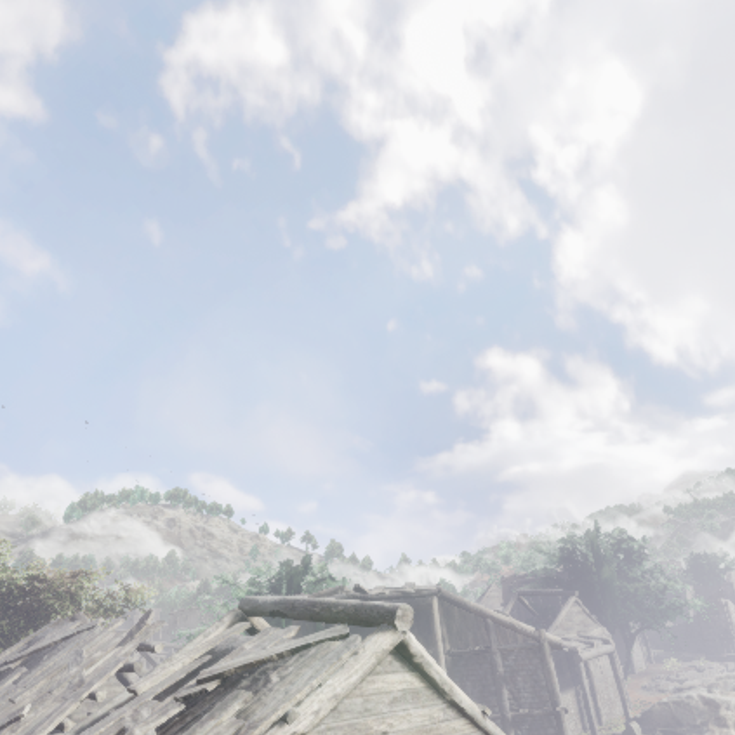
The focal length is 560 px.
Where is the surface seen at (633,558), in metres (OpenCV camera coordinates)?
(22.87, 16.97, 44.52)

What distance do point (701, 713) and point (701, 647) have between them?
41.0 meters

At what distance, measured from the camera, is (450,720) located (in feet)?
31.0

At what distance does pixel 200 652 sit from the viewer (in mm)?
10147

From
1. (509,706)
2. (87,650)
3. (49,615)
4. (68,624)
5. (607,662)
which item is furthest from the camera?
(607,662)

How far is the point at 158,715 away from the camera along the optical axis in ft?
26.3

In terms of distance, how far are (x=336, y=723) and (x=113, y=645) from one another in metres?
8.31

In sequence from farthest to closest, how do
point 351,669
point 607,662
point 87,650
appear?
point 607,662, point 87,650, point 351,669

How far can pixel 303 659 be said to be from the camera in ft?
27.9

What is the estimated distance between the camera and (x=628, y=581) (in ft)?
143

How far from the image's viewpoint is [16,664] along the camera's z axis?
599 inches

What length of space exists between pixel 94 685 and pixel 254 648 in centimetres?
491

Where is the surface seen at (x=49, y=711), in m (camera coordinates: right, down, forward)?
(-6.76, 7.52, 11.50)

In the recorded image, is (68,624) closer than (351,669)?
No

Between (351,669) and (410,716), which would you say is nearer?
(351,669)

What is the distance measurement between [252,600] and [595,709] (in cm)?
3228

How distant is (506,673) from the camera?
24497mm

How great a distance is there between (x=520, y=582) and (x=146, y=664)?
4722 centimetres

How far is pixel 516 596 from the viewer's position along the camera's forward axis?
3930 centimetres

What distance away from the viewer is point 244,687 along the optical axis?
8222mm

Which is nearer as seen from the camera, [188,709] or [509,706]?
[188,709]

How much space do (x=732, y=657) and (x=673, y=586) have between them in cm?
1656

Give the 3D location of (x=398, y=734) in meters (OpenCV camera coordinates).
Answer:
(0.53, 6.16, 8.47)
